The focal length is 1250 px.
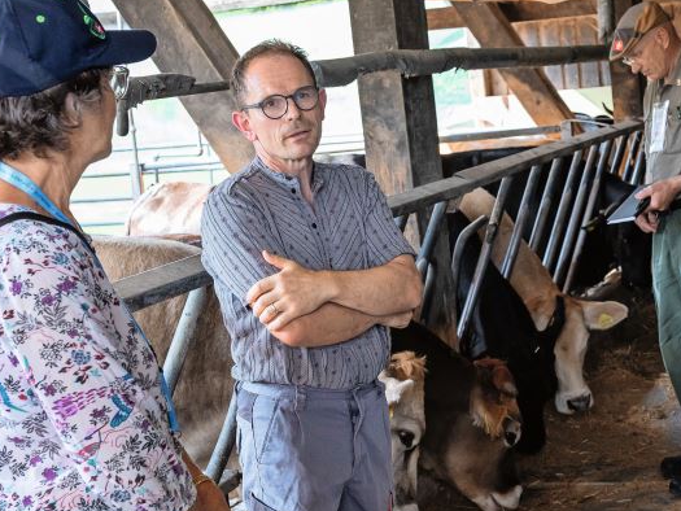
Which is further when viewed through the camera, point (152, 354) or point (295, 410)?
point (295, 410)

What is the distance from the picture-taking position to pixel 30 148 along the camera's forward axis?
1.97 metres

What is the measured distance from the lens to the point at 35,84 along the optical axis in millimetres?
1954

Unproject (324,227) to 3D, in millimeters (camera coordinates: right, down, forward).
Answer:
(-34, -63, 2880)

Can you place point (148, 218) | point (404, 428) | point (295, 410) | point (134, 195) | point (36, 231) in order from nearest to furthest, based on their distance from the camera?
point (36, 231), point (295, 410), point (404, 428), point (148, 218), point (134, 195)

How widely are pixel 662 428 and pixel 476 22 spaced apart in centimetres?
404

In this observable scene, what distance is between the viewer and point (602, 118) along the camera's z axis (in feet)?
28.1

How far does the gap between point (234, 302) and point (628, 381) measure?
405 cm

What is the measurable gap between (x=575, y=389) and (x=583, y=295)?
5.49 feet

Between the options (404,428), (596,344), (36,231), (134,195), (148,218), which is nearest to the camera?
(36,231)

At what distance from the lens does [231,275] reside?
2.73 meters

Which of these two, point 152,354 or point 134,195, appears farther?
point 134,195

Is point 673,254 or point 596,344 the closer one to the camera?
point 673,254

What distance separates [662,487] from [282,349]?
8.37ft

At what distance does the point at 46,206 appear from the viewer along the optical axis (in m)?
1.95

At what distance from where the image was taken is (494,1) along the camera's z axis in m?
8.66

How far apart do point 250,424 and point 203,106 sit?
1.59m

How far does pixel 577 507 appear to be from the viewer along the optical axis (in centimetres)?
465

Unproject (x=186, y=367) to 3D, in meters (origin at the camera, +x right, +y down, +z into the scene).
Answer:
(-0.53, 0.39, 4.37)

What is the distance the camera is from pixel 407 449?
4119mm

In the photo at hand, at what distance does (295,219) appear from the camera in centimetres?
283

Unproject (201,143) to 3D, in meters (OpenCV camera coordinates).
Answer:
(-1.53, -1.24, 14.12)

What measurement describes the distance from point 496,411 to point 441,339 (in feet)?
1.79
